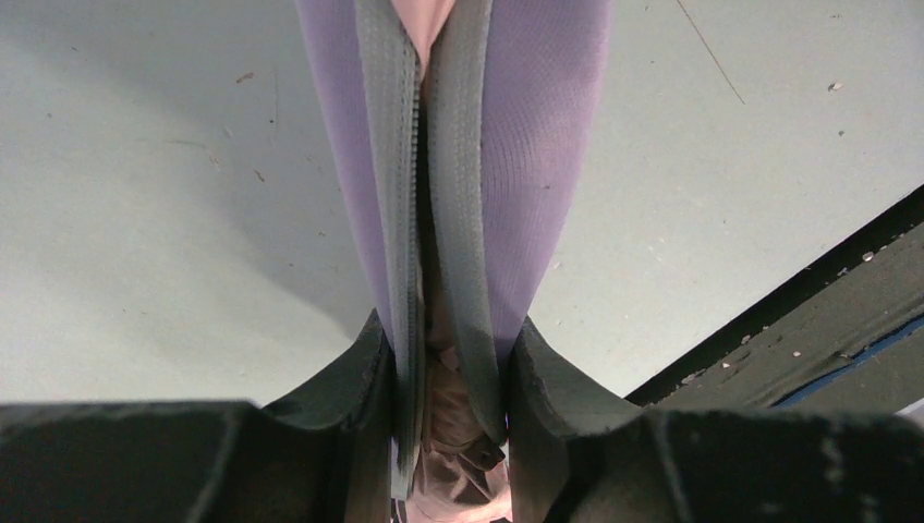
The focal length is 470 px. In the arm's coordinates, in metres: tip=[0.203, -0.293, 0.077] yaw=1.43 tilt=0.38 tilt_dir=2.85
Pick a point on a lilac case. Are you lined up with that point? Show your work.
Lilac case: pixel (545, 131)
Where the gripper would land: (460, 322)
Gap right in the picture ~ 0.017 m
Gap up in the picture ~ 0.065 m
Picture right, in the arm's axes = (cos(yaw), sin(yaw)) = (cos(1.43), sin(1.43)) = (0.140, 0.990)
Picture up, in the arm's axes = (-sin(yaw), cos(yaw)) = (-0.990, 0.140)
Move = gap right * picture right + gap up * picture up = 0.017 * (0.140, 0.990) + 0.065 * (-0.990, 0.140) = (-0.062, 0.026) m
Target = tip + move = (0.203, -0.293) + (-0.062, 0.026) = (0.141, -0.267) m
Distance to move = sqrt((-0.062)**2 + 0.026**2) = 0.067 m
Lined up (within 0.02 m)? 0.067 >= 0.02, so no
